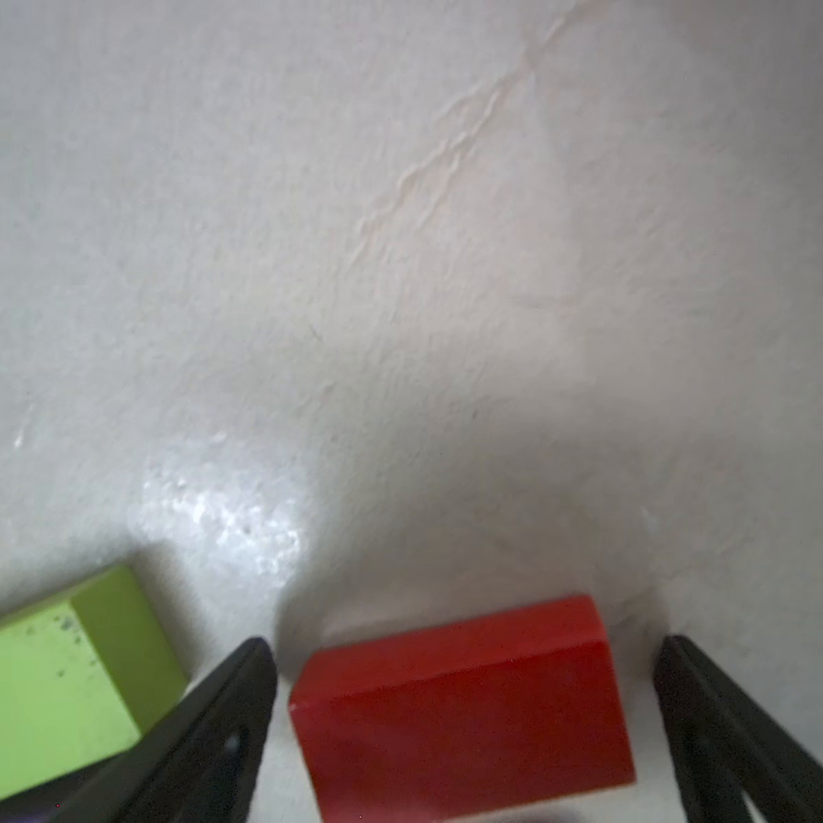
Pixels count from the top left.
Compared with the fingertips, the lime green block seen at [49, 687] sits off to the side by 8.0 cm to the left.
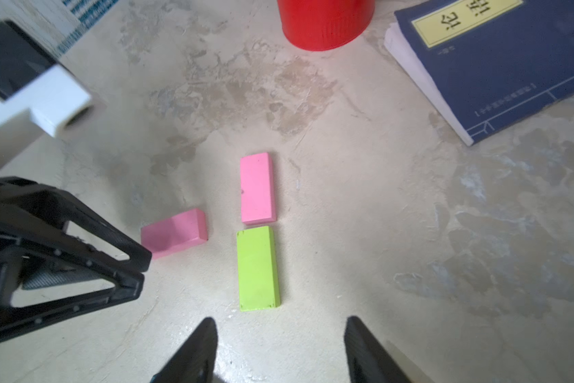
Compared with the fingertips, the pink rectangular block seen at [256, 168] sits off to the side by 2.5 cm to the left.
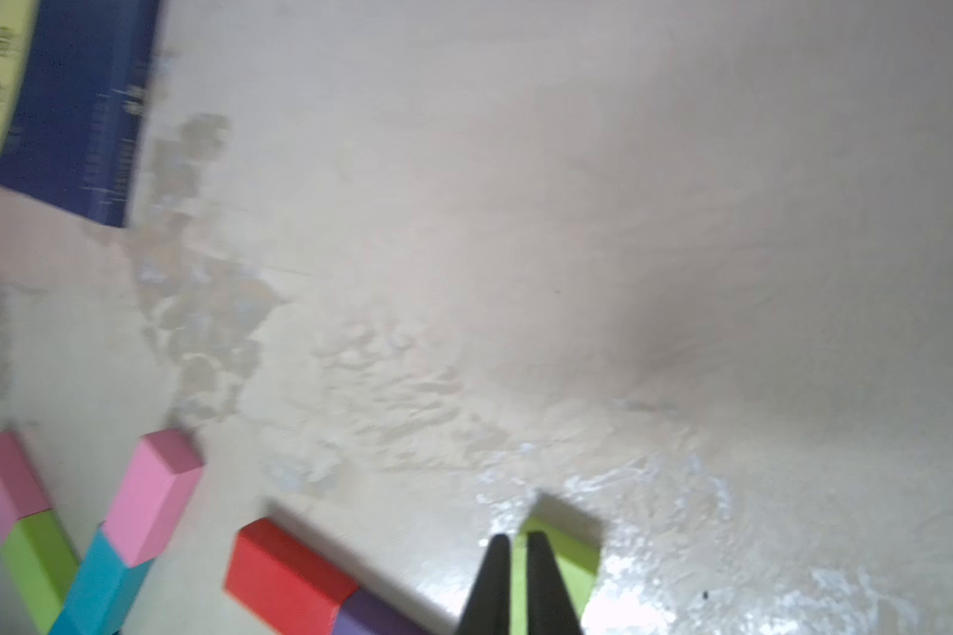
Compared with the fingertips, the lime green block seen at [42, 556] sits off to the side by 28.2 cm to the left.
